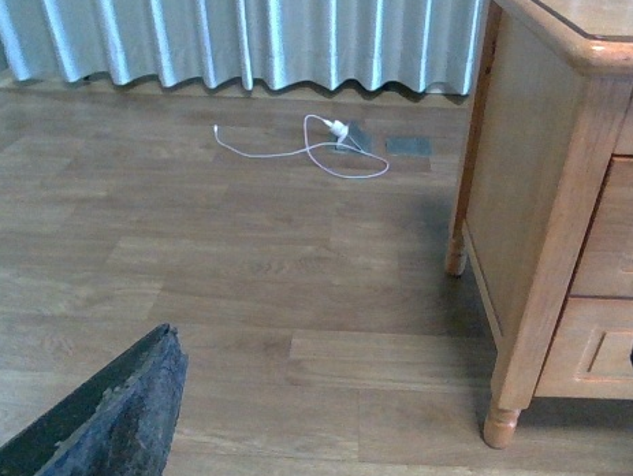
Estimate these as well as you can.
Which object lies further away from the lens, point x=59, y=60 or the dresser at x=554, y=175? Return JSON.
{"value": "point x=59, y=60"}
Say the depth of point x=222, y=95. In centimetres, please. Return JSON.
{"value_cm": 173.8}
Next, the distance between the dresser at x=554, y=175 and point x=59, y=60. In centimetres, please. Return JSON.
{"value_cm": 166.6}
At what distance from the camera does point x=118, y=138 appear (centimetres)? Return JSON.
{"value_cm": 146.0}
